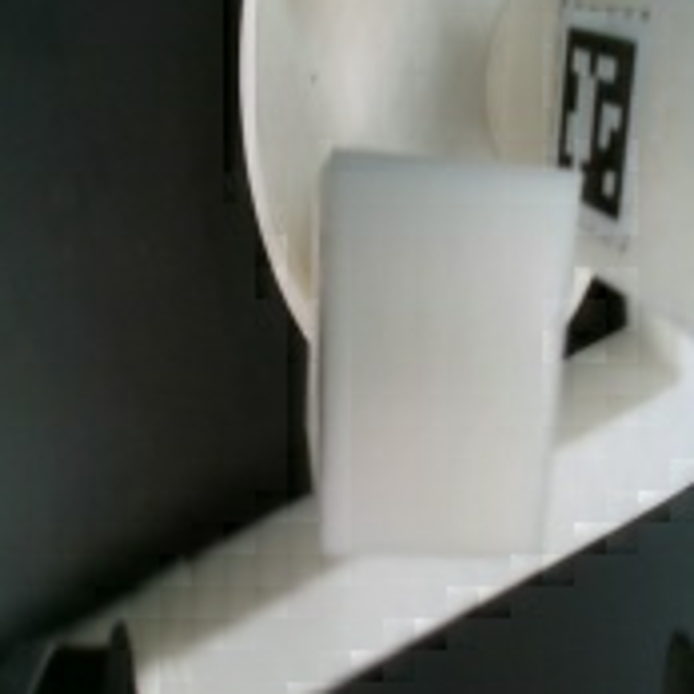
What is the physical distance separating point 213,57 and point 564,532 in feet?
0.422

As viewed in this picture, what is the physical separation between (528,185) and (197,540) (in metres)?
0.148

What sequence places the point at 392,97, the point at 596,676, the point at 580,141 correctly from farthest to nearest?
the point at 596,676 > the point at 392,97 > the point at 580,141

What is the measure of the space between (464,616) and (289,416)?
76mm

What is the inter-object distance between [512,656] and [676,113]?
0.146 m

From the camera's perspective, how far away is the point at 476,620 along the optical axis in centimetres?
22.5

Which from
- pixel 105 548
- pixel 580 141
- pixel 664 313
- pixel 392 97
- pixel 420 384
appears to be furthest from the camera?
pixel 105 548

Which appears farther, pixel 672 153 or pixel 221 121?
pixel 221 121

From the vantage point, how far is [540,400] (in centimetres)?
9.5

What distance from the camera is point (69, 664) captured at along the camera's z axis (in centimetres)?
7.9

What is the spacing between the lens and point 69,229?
0.607 ft

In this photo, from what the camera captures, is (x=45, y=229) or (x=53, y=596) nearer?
(x=45, y=229)

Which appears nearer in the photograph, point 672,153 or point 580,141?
point 672,153

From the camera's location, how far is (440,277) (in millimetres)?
90

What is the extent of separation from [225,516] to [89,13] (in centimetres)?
9.4

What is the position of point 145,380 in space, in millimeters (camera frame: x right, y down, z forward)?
(-62, 6, 196)

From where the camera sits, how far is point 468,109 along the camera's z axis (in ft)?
0.602

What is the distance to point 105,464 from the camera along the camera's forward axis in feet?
0.655

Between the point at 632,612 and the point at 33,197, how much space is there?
0.707ft

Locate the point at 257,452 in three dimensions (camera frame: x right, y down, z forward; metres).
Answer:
(-0.029, 0.019, 0.204)

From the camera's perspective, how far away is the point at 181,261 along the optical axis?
0.624 feet

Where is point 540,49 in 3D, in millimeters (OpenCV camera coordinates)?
(46, -40, 149)

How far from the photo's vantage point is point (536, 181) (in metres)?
0.089
